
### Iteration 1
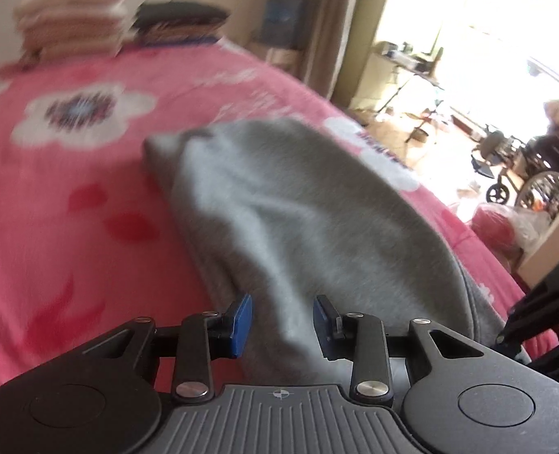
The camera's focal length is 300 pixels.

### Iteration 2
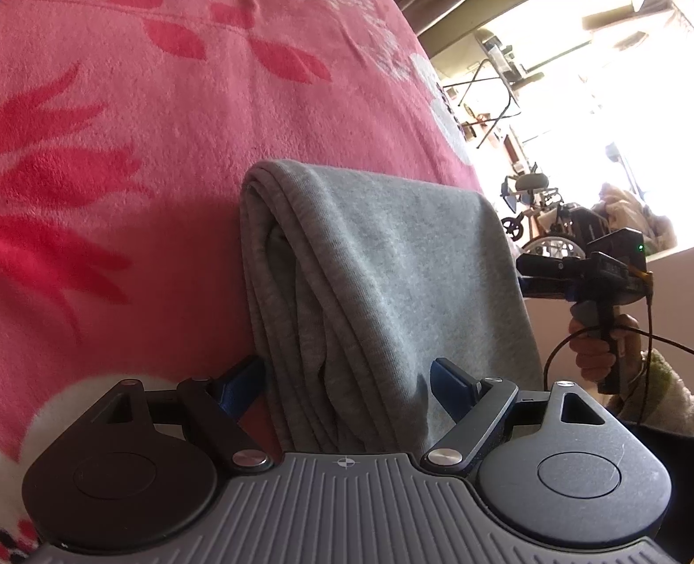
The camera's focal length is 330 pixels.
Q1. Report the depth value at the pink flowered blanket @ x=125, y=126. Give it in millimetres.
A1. 115 mm, roughly.

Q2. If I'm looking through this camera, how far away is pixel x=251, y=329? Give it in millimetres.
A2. Around 138 mm.

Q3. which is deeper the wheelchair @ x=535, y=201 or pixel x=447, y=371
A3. The wheelchair @ x=535, y=201, it's more distant.

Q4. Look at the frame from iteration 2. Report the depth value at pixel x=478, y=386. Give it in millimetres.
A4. The depth is 98 mm.

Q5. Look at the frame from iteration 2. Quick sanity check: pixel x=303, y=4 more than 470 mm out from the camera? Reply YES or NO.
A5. NO

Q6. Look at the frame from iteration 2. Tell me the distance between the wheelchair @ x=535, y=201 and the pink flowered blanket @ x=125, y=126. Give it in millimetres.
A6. Straight line: 2096 mm.

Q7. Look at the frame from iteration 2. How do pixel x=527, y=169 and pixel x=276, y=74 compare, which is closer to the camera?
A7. It looks like pixel x=276, y=74 is nearer.

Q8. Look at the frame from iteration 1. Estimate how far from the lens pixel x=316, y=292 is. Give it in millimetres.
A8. It's 224 mm away.

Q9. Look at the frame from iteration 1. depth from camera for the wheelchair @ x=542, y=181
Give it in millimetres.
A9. 1294 mm, roughly.

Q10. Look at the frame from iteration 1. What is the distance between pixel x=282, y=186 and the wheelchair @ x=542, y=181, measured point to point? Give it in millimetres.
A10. It's about 1857 mm.

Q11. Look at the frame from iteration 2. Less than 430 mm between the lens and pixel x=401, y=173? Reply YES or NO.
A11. YES

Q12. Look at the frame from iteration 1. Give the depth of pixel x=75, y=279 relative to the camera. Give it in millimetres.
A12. Maybe 205 mm.

